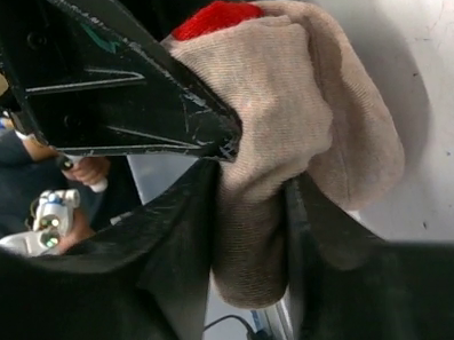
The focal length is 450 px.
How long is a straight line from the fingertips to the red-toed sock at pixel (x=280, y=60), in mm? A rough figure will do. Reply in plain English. Approximately 45 mm.
